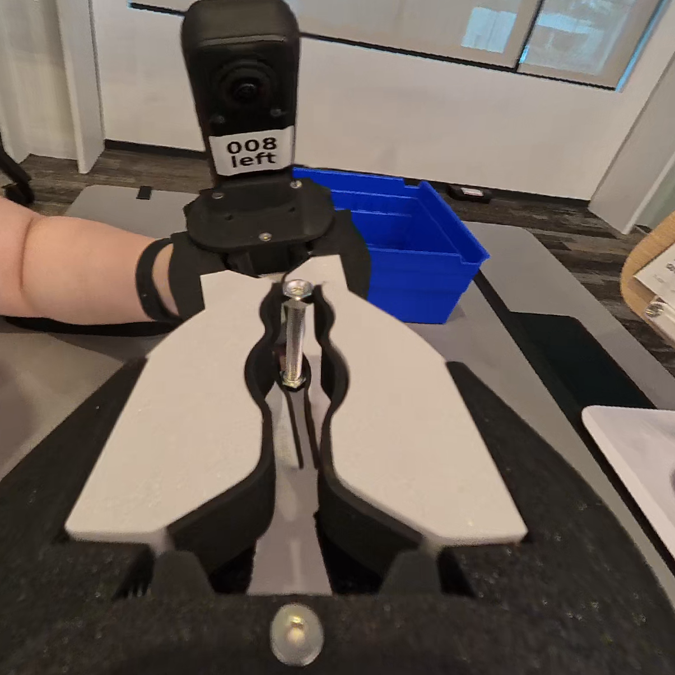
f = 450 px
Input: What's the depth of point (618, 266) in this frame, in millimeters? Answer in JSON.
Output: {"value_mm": 2694}
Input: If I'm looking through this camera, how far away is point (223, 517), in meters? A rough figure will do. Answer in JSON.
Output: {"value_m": 0.07}
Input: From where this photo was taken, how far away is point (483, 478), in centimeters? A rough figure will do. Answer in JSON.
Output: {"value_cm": 7}
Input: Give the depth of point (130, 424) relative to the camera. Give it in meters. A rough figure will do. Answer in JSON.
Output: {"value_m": 0.08}
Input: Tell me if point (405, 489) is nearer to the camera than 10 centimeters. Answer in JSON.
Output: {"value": true}
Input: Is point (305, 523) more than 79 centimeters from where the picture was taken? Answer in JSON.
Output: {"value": false}
